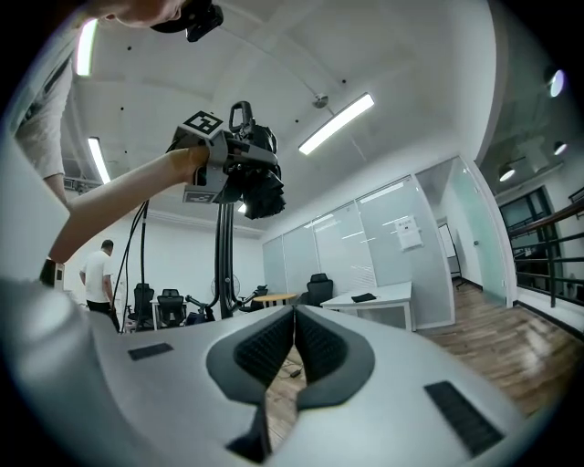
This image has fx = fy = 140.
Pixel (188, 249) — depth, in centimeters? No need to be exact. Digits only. 323
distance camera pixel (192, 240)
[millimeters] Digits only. 3365
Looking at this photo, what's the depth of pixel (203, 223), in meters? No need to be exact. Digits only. 3.50
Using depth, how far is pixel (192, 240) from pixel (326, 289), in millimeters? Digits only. 3731
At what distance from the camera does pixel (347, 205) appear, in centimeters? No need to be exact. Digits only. 275
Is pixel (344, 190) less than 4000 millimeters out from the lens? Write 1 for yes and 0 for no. 1
